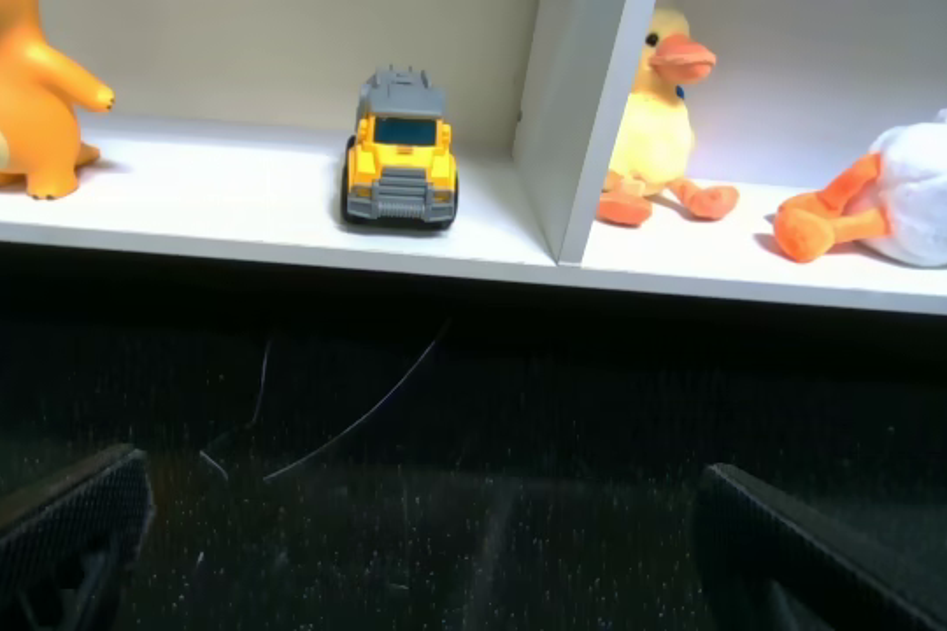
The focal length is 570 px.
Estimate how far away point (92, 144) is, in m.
0.391
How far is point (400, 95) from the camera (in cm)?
28.6
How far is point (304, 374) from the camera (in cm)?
35.1
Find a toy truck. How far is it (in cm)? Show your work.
Pixel: (400, 165)
Endpoints: (397, 219), (407, 70)
Size in pixels = √((407 − 397)² + (219 − 70)²) = 149 px
Real size ≈ 8.0 cm
Distance = focal length × real size ÷ size in pixels = 570 × 8.0 ÷ 149 = 30.6 cm
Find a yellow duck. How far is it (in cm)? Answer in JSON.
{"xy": [655, 142], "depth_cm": 34.2}
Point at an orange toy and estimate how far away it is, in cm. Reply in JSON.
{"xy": [11, 85], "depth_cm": 28.2}
